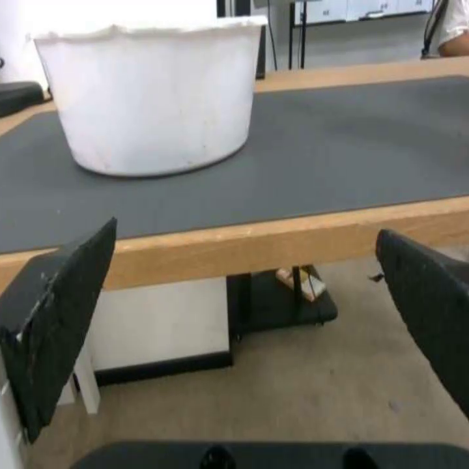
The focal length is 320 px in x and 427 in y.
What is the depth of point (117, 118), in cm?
27.0
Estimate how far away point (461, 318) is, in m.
0.083
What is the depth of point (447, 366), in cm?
8.8
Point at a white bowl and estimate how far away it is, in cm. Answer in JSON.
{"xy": [154, 99], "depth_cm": 26.6}
